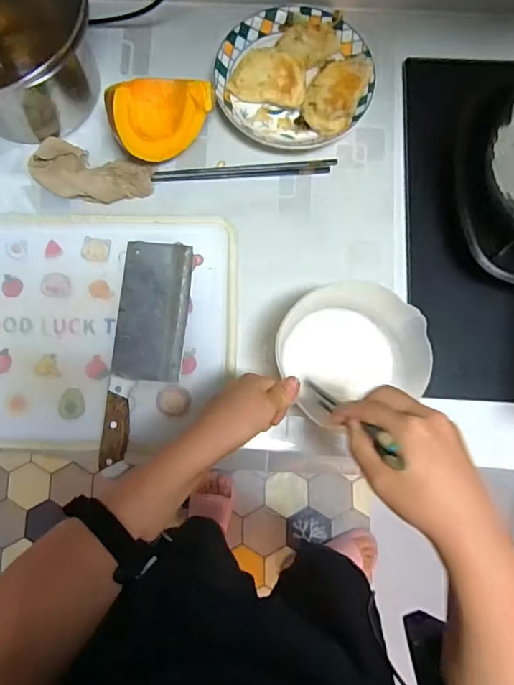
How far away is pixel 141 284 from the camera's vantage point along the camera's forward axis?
0.559 meters

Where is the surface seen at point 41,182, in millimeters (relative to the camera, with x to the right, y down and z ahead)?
(-278, -206, 571)

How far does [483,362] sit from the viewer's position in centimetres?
60.3

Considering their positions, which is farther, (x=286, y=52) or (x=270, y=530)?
(x=270, y=530)

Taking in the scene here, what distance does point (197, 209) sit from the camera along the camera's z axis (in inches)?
23.52

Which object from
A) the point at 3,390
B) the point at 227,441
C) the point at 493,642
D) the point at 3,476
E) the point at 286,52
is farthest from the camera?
the point at 3,476

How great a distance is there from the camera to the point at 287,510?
50.26 inches

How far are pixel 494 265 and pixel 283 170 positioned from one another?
10.59 inches

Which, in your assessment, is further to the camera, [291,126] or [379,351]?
[291,126]

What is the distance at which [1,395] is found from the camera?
52.3 centimetres

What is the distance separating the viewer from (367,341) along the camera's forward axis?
1.797 feet

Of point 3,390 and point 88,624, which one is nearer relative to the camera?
point 88,624

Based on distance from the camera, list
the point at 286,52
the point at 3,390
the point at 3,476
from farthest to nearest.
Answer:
the point at 3,476 → the point at 286,52 → the point at 3,390

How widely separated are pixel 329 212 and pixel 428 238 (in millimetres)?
122

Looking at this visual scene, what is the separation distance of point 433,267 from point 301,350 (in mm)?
203

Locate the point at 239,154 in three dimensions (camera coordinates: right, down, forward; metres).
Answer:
(-0.028, -0.244, 0.611)

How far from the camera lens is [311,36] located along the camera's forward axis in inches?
24.13

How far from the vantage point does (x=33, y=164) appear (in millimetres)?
562

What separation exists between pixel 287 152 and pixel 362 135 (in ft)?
0.338

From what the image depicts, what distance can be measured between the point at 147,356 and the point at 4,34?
1.359 feet

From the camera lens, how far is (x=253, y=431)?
42.2 cm

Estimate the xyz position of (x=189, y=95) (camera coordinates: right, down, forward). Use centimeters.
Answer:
(-8.5, -29.4, 55.5)

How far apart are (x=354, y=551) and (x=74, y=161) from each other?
3.599 ft
